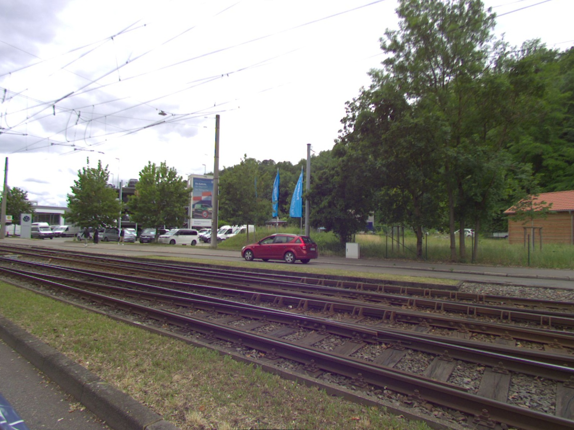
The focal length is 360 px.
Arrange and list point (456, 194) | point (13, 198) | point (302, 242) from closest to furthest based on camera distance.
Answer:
point (302, 242), point (456, 194), point (13, 198)

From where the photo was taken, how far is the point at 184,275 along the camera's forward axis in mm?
11920

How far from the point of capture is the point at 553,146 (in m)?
49.9

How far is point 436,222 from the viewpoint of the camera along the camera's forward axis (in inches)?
826

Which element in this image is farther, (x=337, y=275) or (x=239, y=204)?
(x=239, y=204)

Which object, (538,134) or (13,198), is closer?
(538,134)

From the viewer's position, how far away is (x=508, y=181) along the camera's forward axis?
746 inches

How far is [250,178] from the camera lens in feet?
95.7

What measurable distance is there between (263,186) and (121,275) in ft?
59.0

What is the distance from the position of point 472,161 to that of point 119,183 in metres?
56.7

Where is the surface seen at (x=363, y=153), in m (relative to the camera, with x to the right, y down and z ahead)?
(3.93, -3.09, 18.59)

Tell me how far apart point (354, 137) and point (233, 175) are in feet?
39.7

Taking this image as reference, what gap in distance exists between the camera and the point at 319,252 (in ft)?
57.3

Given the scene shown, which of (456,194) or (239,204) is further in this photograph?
(239,204)

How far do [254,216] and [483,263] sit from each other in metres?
15.9

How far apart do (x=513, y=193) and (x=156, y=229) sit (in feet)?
100

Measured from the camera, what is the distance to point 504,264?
18860 millimetres

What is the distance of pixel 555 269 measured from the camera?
56.6ft

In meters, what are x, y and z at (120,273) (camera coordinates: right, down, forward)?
(-6.16, 2.09, 12.95)

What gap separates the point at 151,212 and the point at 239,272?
86.9 feet

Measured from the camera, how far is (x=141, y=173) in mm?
36495

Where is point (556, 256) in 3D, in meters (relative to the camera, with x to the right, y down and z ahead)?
(13.52, 2.05, 18.61)

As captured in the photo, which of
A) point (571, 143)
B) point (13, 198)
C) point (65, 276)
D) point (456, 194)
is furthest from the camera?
point (13, 198)
